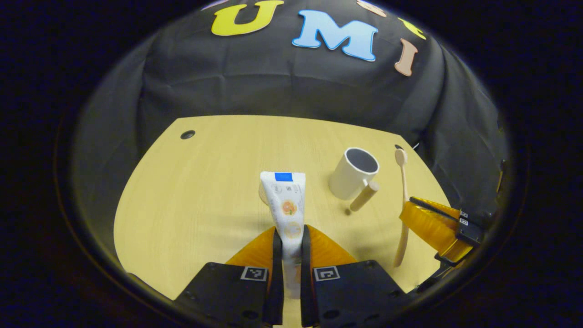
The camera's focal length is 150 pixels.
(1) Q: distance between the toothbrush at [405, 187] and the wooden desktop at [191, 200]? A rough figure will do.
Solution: 16 inches or so.
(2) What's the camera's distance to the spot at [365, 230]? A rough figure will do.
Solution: The depth is 10 inches.
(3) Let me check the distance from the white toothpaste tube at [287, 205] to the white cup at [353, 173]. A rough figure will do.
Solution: About 8 inches.
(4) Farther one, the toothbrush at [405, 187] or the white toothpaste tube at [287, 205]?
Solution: The toothbrush is further.
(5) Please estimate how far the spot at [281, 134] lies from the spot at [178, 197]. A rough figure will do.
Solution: Roughly 16 inches in a straight line.
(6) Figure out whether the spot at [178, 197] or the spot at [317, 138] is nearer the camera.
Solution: The spot at [178, 197], by the look of it.
